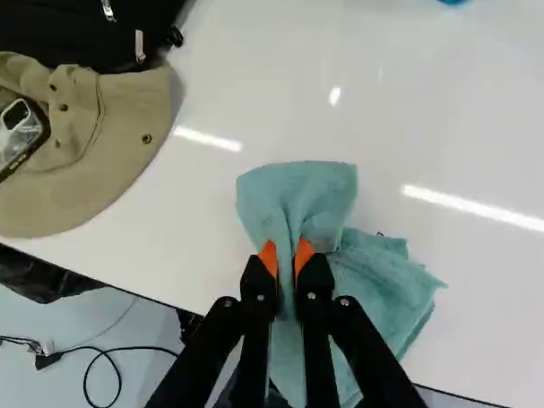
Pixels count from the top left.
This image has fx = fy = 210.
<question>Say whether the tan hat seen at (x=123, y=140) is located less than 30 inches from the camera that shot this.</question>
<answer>yes</answer>
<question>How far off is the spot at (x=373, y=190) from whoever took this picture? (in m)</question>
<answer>0.222 metres</answer>
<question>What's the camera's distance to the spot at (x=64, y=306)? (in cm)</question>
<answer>104.8 centimetres</answer>
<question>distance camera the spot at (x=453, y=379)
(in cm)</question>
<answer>17.0 centimetres</answer>
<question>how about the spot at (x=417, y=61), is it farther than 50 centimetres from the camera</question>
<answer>no</answer>
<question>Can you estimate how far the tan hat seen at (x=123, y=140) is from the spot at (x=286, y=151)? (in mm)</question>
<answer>200 millimetres</answer>
